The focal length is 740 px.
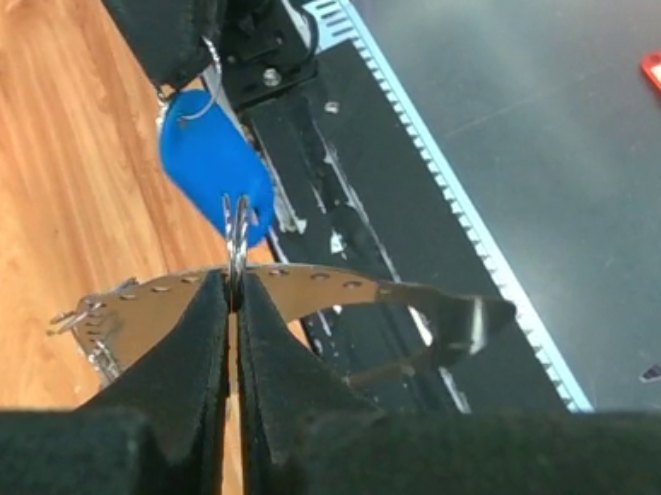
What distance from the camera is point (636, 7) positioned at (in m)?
0.556

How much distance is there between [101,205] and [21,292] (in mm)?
81

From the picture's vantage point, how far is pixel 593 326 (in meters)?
0.459

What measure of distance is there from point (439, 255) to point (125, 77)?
0.908ft

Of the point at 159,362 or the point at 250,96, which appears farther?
the point at 250,96

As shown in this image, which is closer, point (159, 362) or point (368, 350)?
point (159, 362)

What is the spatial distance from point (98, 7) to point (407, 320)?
364mm

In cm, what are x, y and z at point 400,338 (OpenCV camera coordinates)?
(4.0, 5.5, 46.2)

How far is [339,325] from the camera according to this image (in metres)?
0.468

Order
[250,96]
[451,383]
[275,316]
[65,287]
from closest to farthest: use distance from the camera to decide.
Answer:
[275,316] → [451,383] → [65,287] → [250,96]

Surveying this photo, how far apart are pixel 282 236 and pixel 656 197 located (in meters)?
0.238

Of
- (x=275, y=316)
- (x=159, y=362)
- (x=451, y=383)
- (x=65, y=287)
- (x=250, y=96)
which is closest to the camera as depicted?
(x=159, y=362)

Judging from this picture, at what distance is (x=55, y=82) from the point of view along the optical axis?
55.8 cm

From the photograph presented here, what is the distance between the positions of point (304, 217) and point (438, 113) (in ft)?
0.401

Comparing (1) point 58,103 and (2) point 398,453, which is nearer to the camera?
(2) point 398,453

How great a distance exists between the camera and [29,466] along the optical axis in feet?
0.107

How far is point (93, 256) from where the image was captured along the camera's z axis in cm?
49.4

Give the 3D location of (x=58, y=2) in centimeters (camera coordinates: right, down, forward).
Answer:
(-23.2, -20.9, 59.3)

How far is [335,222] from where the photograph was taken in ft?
1.630

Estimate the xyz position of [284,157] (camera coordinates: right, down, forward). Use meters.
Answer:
(-0.034, -0.064, 0.519)

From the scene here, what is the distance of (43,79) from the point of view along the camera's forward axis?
1.836 ft

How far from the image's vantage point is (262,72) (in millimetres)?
539

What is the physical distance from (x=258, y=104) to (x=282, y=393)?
46.9cm
